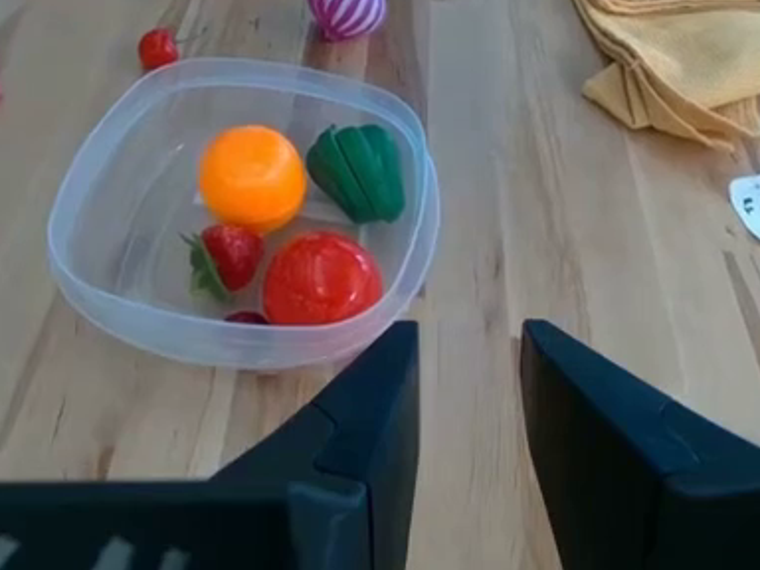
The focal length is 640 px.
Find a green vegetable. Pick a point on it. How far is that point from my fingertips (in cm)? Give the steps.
Where the fingertips would meet: at (477, 350), depth ≈ 10.9 cm
Green vegetable: at (351, 159), depth ≈ 33.1 cm
Forward = object depth − fingertip depth = 33.1 − 10.9 = 22.2 cm
Right of the fingertips ≈ -4.3 cm
Down from the fingertips ≈ -6.0 cm
Distance = √(forward² + right² + down²) = √(22.2² + (-4.3)² + (-6.0)²) = 23.4 cm
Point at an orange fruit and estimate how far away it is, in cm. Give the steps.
Position in the image: (250, 165)
Edges: (200, 162), (303, 191)
Size in pixels = √((303 − 200)² + (191 − 162)²) = 107 px
Physical size ≈ 5.1 cm
Distance = focal length × physical size ÷ size in pixels = 640 × 5.1 ÷ 107 = 30.5 cm
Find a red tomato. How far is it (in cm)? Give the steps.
Position in the image: (323, 284)
Edges: (266, 278), (380, 278)
Size in pixels = 380 − 266 = 114 px
Physical size ≈ 5.1 cm
Distance = focal length × physical size ÷ size in pixels = 640 × 5.1 ÷ 114 = 28.6 cm
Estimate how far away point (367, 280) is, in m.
0.293
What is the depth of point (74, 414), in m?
0.275
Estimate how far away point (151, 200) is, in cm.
34.7
